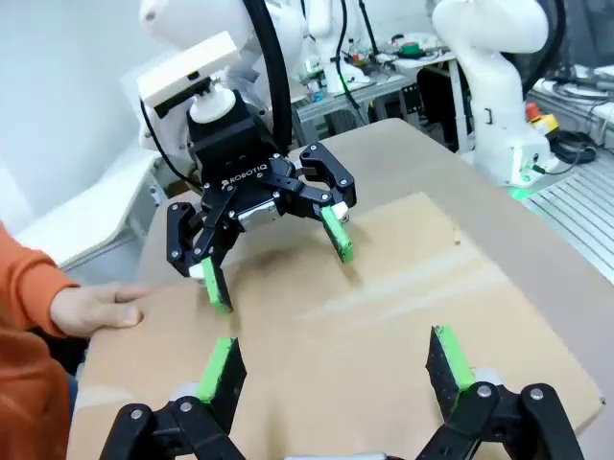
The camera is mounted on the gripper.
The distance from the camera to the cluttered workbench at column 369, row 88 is 57 inches.
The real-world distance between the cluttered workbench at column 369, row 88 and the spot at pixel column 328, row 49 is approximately 11 inches.
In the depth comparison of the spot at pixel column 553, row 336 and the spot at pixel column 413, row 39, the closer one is the spot at pixel column 553, row 336.
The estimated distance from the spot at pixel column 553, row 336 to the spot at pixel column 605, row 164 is 30 inches.
